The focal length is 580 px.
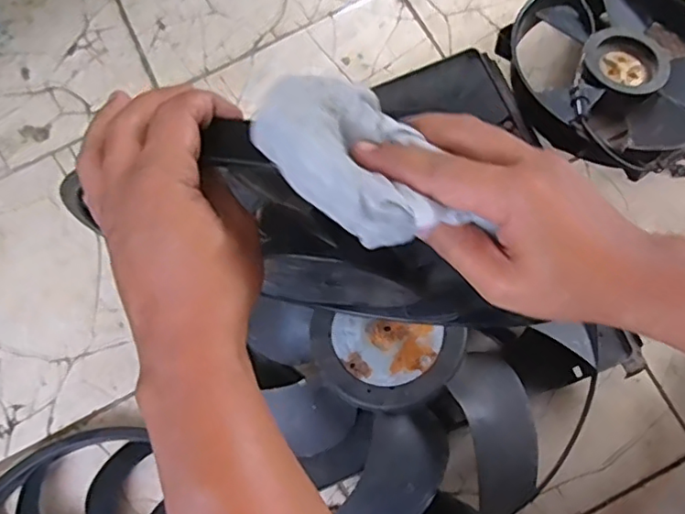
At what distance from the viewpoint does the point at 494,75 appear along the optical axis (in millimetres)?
780

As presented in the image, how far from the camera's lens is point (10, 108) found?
0.953m

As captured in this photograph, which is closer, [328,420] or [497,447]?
[497,447]

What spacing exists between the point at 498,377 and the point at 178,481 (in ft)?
1.455

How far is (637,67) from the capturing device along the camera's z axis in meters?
0.735

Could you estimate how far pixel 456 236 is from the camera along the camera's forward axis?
0.286 meters

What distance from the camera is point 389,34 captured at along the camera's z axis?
2.950 ft

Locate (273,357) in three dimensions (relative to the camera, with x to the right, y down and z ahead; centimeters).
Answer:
(-7.8, 12.0, 68.9)

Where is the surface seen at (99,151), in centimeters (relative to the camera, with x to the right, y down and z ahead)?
(-11.7, -5.0, 31.2)

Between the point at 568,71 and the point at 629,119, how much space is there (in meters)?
0.149

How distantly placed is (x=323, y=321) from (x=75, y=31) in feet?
2.121

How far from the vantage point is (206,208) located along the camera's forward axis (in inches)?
11.28

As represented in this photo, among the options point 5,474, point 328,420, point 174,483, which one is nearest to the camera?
point 174,483

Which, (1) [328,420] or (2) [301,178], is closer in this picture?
(2) [301,178]

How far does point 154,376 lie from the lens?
0.891 feet

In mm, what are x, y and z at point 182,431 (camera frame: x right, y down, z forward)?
(-69, 77, 260)

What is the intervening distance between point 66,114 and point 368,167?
2.623ft

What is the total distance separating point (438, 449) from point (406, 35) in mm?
607

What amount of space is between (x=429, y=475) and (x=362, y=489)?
0.246 ft

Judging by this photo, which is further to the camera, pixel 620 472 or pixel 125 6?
pixel 125 6

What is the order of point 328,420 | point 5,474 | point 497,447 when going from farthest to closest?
point 5,474 > point 328,420 > point 497,447

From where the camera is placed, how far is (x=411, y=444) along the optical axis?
2.009 ft

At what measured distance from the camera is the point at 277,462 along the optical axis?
0.263m
